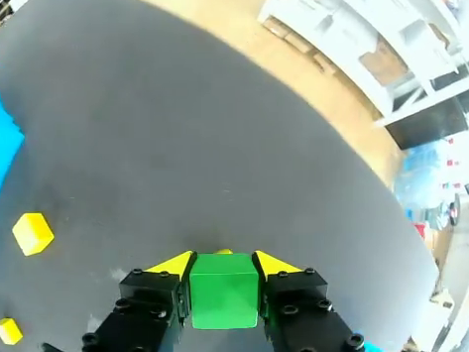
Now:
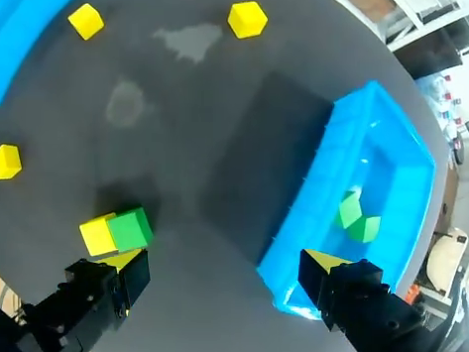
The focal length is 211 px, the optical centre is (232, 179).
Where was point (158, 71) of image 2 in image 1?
hidden
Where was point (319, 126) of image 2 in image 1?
out of view
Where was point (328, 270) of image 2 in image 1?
on the gripper
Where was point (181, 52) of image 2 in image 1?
hidden
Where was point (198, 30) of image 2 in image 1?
hidden
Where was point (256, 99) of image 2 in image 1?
[223, 349]
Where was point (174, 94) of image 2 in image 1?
hidden
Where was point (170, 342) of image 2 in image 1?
out of view
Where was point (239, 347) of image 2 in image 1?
out of view
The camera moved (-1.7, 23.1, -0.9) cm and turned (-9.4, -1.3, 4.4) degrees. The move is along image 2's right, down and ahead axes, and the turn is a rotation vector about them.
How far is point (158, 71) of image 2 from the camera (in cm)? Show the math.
In image 1: hidden, so can't triangulate
Depth by eye ≈ 18.4 cm
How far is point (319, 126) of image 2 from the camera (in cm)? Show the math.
In image 1: out of view, so can't triangulate
Depth by eye ≈ 21.8 cm
